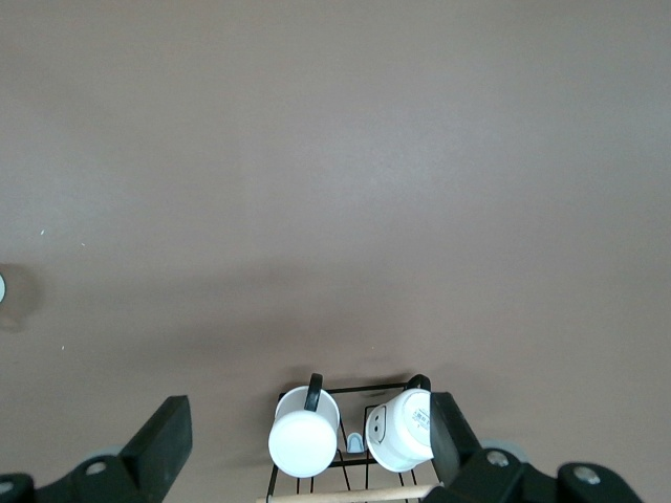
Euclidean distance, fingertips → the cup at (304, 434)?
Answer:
Roughly 0.383 m.
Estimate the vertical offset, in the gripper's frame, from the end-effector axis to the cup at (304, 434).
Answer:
0.206 m down.
